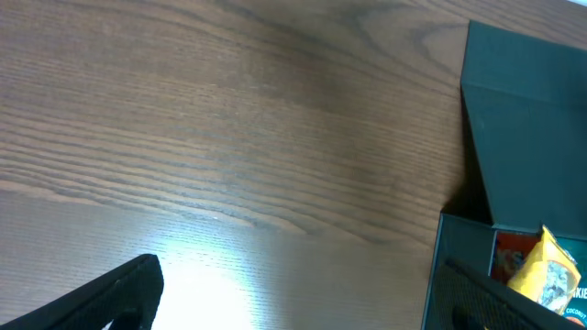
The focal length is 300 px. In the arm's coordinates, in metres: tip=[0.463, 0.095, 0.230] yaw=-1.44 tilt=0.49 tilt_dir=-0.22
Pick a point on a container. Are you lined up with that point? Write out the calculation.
Container: at (526, 137)
Spot straight below the gripper: (255, 195)
Gap right in the picture ≈ 0.318 m
Gap up in the picture ≈ 0.071 m
Picture right, in the arm's axes = (cos(yaw), sin(yaw)) = (cos(-1.44), sin(-1.44)) = (0.130, -0.991)
Picture up, in the arm's axes = (-sin(yaw), cos(yaw)) = (0.991, 0.130)
Move = gap right × picture right + gap up × picture up = 0.318 × (0.130, -0.991) + 0.071 × (0.991, 0.130) = (0.112, -0.306) m
New position = tip + move = (0.463, 0.095) + (0.112, -0.306) = (0.575, -0.211) m
Distance to move = √(0.112² + (-0.306)²) = 0.326 m
Lined up (within 0.02 m)? 0.326 ≥ 0.02, so no
